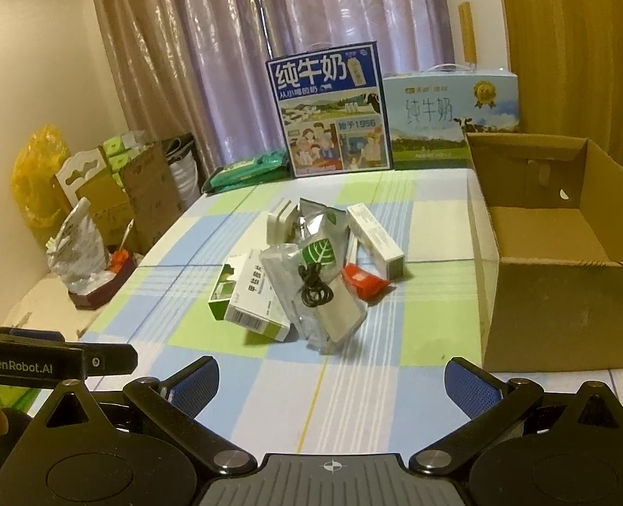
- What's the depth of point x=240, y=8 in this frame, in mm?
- Point x=240, y=8 sits about 1310 millimetres away.
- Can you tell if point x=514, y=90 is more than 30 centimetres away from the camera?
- yes
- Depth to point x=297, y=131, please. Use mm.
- It's roughly 705 millimetres from the lens.
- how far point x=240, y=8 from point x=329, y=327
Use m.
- It comes to 1.616 metres.
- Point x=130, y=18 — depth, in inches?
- About 55.2 inches from the camera.
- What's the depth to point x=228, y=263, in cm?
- I'd estimate 49.0 centimetres.
